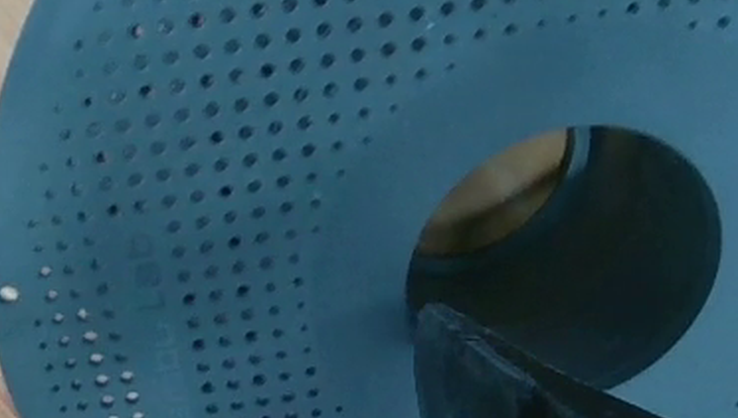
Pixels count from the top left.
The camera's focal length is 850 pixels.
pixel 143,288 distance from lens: 0.138 meters
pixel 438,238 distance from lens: 0.222 meters
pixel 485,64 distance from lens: 0.136 meters
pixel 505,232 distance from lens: 0.225 meters
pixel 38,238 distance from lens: 0.131 meters
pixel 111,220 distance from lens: 0.132 meters
